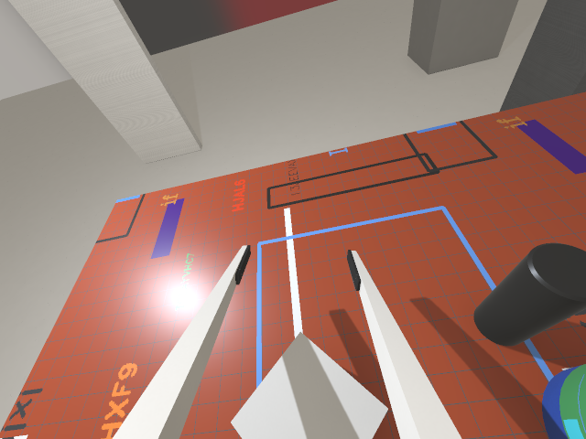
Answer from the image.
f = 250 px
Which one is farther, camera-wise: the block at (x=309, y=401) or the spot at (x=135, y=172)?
The spot at (x=135, y=172)

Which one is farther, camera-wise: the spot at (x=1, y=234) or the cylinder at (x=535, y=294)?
The spot at (x=1, y=234)

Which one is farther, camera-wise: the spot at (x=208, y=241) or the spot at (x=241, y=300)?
The spot at (x=208, y=241)

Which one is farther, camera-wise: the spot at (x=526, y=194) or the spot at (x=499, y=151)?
The spot at (x=499, y=151)

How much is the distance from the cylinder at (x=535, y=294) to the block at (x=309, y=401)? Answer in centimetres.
10 cm

